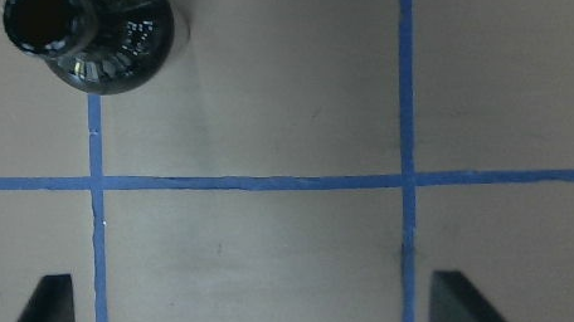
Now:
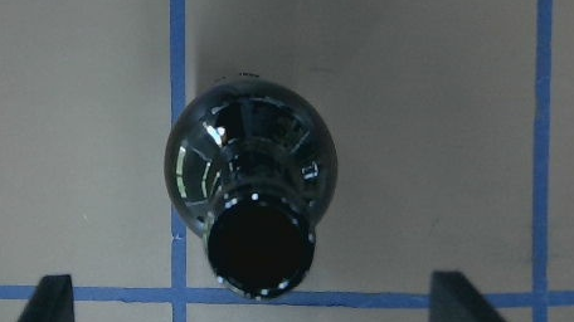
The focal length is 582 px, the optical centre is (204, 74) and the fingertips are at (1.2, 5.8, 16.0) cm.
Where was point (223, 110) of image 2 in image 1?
out of view
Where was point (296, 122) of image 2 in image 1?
out of view
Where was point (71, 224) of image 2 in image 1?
[2, 123]
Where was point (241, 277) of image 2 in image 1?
[32, 36]
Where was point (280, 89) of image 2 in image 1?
out of view
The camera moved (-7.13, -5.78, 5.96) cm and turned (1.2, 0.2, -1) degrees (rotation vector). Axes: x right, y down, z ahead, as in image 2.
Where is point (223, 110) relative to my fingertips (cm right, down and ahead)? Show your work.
Same point in image 1: out of view, so can't triangulate
Depth ≈ 23.6 cm
Right of the camera = (x − centre x) × depth / focal length = (223 − 204) × 23.6 / 582 = 0.8 cm
Down from the camera = (y − centre y) × depth / focal length = (110 − 74) × 23.6 / 582 = 1.5 cm
From the fingertips = (right, down, depth) − fingertips = (0.8, 1.5, 23.6) − (1.2, 5.8, 16.0) = (-0.4, -4.3, 7.6) cm
Between the fingers? no
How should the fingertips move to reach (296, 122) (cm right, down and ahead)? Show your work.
Same point in image 1: out of view, so can't triangulate
Depth ≈ 23.4 cm
Right of the camera = (x − centre x) × depth / focal length = (296 − 204) × 23.4 / 582 = 3.7 cm
Down from the camera = (y − centre y) × depth / focal length = (122 − 74) × 23.4 / 582 = 1.9 cm
From the fingertips = (right, down, depth) − fingertips = (3.7, 1.9, 23.4) − (1.2, 5.8, 16.0) = (2.5, -3.9, 7.4) cm
Between the fingers? no
